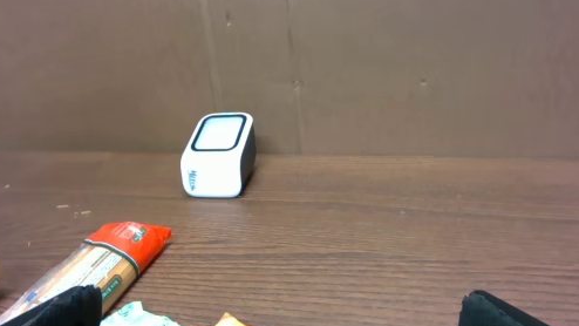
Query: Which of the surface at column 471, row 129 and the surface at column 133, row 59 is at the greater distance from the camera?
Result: The surface at column 133, row 59.
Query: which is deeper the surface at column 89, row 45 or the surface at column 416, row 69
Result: The surface at column 89, row 45.
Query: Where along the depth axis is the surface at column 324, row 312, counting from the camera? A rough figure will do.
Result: 338 mm.
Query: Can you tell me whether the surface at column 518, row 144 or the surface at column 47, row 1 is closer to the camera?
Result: The surface at column 518, row 144.
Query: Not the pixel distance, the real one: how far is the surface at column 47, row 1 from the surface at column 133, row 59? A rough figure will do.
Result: 190 mm.
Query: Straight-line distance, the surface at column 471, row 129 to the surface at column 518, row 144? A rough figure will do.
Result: 71 mm.
